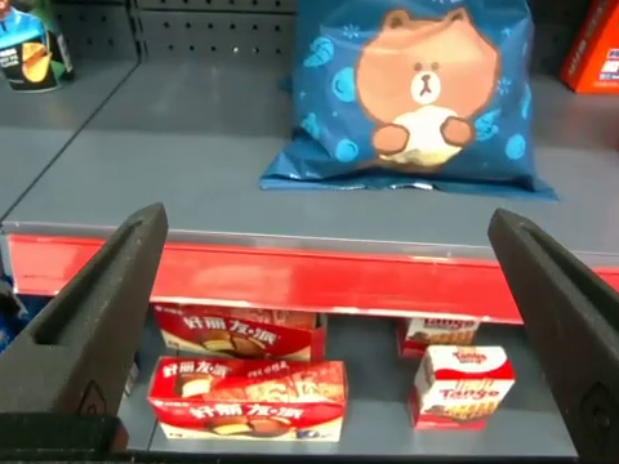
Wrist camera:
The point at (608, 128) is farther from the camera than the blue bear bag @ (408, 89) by 116mm.
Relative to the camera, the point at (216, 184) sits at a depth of 306mm.
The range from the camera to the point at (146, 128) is 361mm.
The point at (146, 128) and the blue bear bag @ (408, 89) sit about 225mm from each other.
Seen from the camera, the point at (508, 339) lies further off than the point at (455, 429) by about 87mm.
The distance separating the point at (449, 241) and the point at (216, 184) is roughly 165mm.
